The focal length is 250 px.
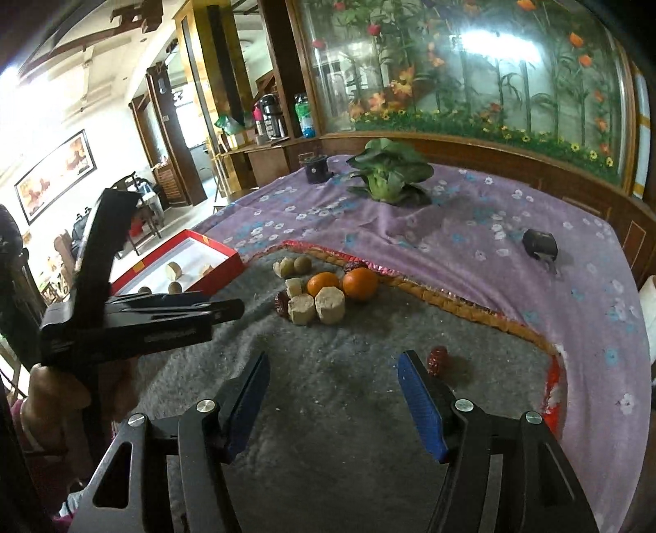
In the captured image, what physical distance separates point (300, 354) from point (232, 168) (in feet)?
7.478

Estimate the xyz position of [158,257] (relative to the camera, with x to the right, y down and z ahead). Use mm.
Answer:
(-364, -73, 441)

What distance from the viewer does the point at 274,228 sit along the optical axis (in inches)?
17.10

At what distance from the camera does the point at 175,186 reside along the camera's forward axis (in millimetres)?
3241

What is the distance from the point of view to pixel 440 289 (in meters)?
0.245

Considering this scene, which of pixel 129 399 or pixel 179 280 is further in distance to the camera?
pixel 179 280

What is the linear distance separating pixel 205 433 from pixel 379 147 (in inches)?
18.00

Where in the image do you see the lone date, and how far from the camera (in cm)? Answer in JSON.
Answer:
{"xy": [438, 360], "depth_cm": 17.8}

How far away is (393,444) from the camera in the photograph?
152mm

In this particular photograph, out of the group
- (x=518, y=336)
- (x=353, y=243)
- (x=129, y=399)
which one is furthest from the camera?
(x=353, y=243)

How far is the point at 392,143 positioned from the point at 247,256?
1.005 feet

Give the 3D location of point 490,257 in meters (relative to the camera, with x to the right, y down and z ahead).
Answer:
(0.207, -0.045, 0.281)

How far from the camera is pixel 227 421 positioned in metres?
0.064

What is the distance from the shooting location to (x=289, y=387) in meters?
0.201

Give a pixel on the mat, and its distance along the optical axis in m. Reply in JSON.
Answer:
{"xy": [349, 410], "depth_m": 0.179}

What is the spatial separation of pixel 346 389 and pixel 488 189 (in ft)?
1.628

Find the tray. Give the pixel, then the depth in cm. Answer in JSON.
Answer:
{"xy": [197, 263], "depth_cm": 38.4}

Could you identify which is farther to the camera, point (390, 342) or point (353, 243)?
point (353, 243)

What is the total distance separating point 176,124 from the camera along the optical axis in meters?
2.517

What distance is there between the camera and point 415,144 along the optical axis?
3.508 ft
